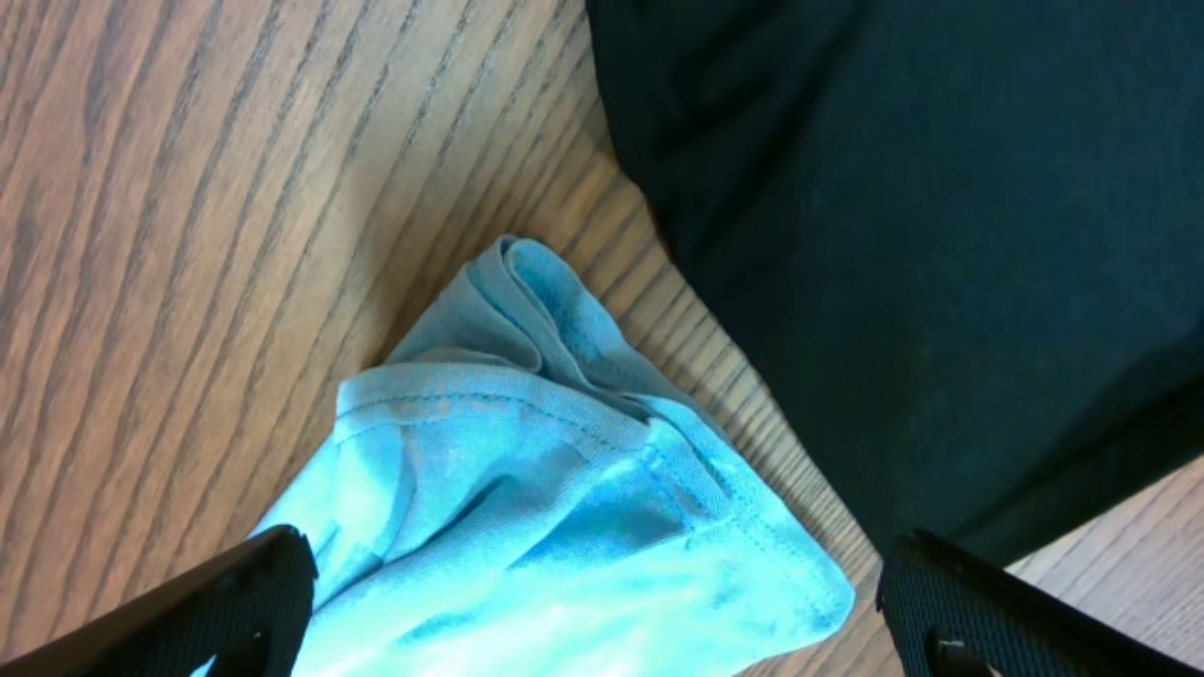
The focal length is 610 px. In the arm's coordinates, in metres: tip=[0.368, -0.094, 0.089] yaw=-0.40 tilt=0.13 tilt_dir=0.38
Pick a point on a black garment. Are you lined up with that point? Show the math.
Black garment: at (913, 162)
Where the gripper would land: (572, 373)
Error right in the picture ≈ 0.096 m
Error up in the picture ≈ 0.055 m
Picture right, in the arm's axes = (cos(yaw), sin(yaw)) = (cos(-0.40), sin(-0.40)) = (0.921, -0.389)
Picture up, in the arm's axes = (-sin(yaw), cos(yaw)) = (0.389, 0.921)
Move = error right × picture right + error up × picture up = 0.096 × (0.921, -0.389) + 0.055 × (0.389, 0.921) = (0.110, 0.013) m
Goal = tip + move = (0.368, -0.094) + (0.110, 0.013) = (0.478, -0.081) m
Length of the move = √(0.110² + 0.013²) = 0.111 m
Lined up (within 0.02 m)? 0.111 ≥ 0.02, so no
